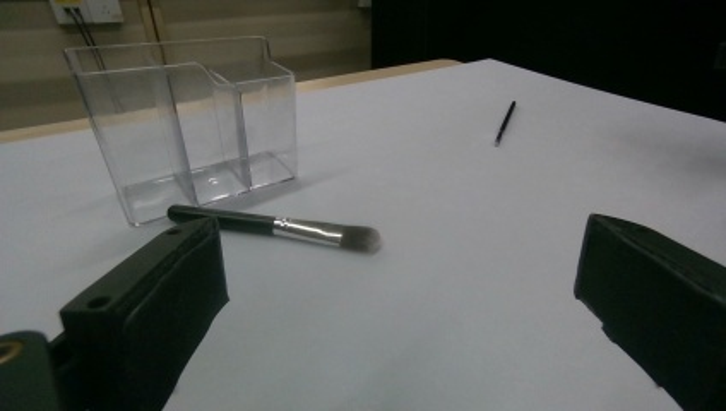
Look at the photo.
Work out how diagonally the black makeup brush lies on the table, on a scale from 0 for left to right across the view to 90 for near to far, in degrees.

8°

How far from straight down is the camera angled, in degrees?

55°

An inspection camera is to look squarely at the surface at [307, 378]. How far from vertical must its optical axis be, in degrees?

0°

